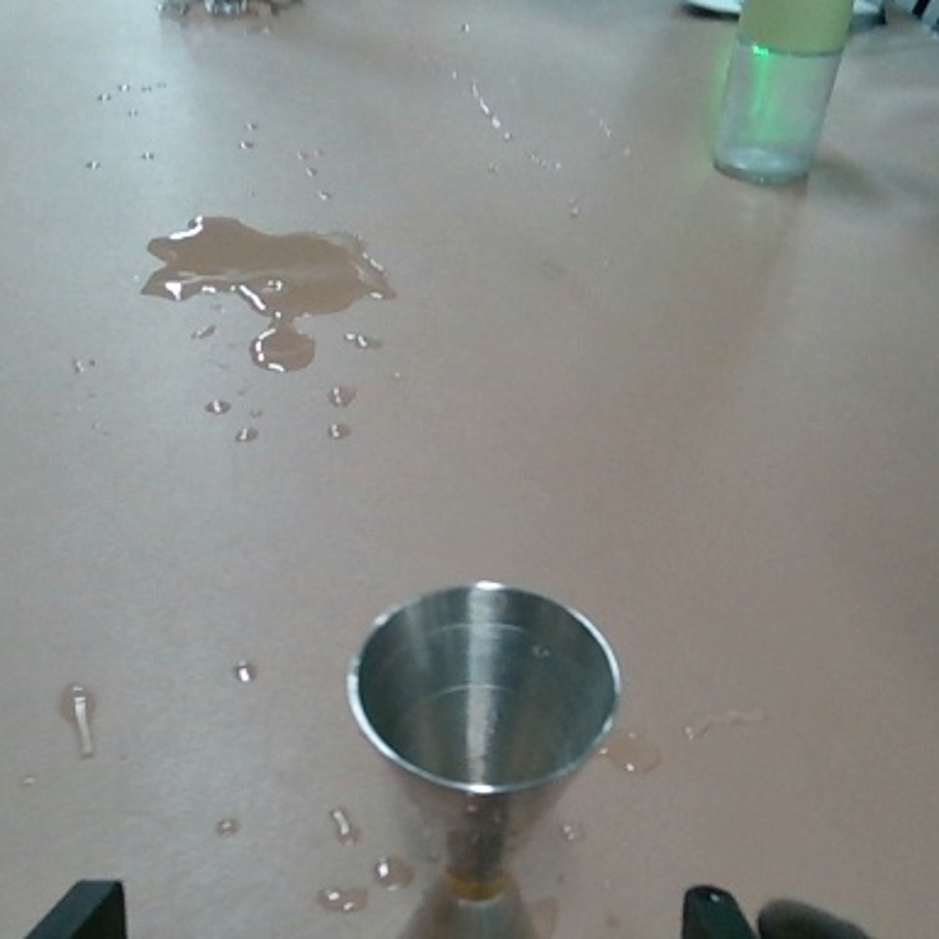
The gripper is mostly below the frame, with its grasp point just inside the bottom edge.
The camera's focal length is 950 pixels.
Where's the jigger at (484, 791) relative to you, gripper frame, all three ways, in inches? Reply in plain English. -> 0.5 inches to the right, 1.0 inches up and 0.0 inches back, relative to the hand.
